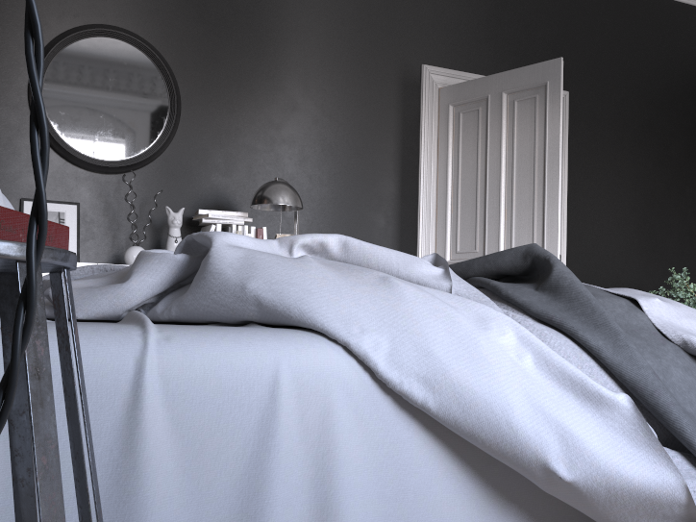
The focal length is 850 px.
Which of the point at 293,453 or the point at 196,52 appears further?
the point at 196,52

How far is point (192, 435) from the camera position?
1.52 metres

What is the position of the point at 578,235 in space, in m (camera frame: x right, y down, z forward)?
(1.88, -0.21, 6.98)

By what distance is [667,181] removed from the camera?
7.47m

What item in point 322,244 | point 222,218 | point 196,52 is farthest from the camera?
point 196,52

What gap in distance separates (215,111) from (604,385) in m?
4.26

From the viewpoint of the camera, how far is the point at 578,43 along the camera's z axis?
7.08 metres

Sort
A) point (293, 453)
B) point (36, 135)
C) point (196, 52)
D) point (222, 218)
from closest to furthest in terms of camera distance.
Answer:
point (36, 135) < point (293, 453) < point (222, 218) < point (196, 52)

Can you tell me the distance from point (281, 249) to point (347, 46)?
4.28 meters

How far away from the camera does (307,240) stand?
2.09 meters

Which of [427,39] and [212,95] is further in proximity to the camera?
[427,39]

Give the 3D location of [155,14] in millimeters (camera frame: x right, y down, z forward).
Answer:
(-1231, -1570, 5480)

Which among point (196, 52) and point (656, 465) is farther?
point (196, 52)

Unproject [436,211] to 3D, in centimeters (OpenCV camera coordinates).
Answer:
(66, -36, 636)

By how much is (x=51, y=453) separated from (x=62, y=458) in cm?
60

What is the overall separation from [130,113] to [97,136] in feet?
0.84

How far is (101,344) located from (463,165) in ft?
16.3

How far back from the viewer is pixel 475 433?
1685 mm

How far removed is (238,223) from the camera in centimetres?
529

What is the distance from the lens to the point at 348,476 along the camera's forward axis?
5.40 feet

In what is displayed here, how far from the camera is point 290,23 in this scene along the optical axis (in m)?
5.91

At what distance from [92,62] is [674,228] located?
503 cm

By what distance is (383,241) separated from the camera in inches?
242
